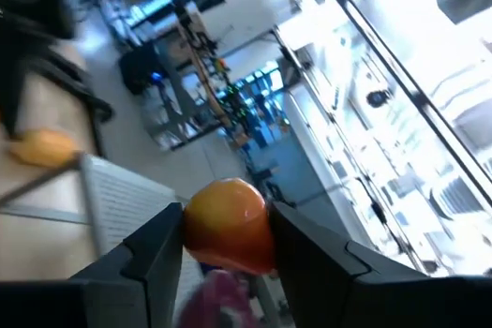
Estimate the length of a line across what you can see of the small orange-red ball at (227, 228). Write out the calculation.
Real size: about 2.9 cm
Endpoints: (224, 179), (231, 268)
Size in the image = sqrt((231 - 224)^2 + (268 - 179)^2) = 89 px
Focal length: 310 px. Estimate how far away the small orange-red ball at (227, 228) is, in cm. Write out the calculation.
Depth = focal length * real size / size in the image = 310 * 2.9 / 89 = 10.1 cm
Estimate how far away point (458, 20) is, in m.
2.200
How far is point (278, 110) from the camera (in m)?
4.424
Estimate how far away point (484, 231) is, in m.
2.875
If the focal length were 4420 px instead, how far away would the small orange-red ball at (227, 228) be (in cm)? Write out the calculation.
Depth = focal length * real size / size in the image = 4420 * 2.9 / 89 = 144.0 cm
